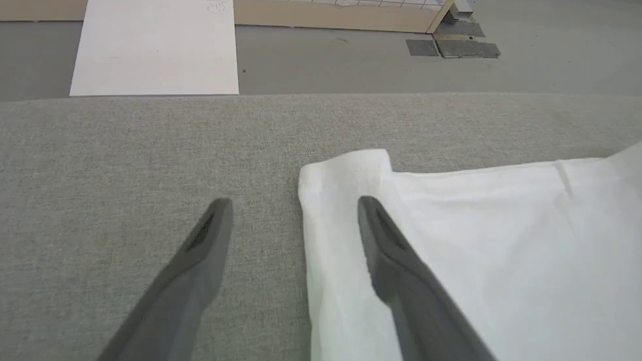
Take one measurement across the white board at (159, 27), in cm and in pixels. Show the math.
Real size ~ 22.4 cm
Opposite edges: (82, 28), (233, 27)
Size in pixels = sqrt((233 - 82)**2 + (28 - 27)**2) = 151 px
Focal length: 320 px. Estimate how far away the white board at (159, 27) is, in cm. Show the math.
Distance from the camera = focal length * real size / size in pixels = 320 * 22.4 / 151 = 47.5 cm
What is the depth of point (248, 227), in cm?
15.9
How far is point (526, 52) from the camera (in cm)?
79.9
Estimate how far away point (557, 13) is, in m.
0.885
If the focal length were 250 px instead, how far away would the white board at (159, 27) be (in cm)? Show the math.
Distance from the camera = focal length * real size / size in pixels = 250 * 22.4 / 151 = 37.1 cm
